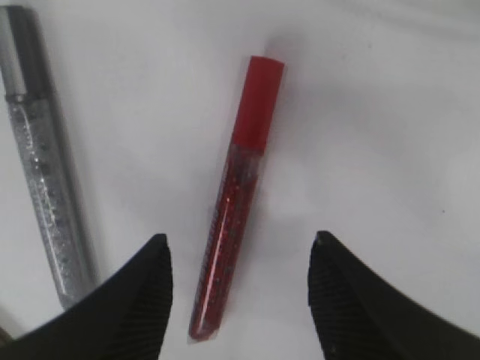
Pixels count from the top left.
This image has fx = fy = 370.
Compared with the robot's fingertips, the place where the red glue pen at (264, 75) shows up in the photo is higher.
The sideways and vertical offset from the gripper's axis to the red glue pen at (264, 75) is 10 millimetres right and 49 millimetres up.
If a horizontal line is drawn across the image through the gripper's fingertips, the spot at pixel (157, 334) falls below it.
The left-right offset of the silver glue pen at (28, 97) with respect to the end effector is 76 millimetres left.
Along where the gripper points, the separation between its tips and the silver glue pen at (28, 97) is 37 millimetres.
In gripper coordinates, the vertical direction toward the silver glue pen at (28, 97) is up.
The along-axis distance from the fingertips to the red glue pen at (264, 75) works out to 31 millimetres.
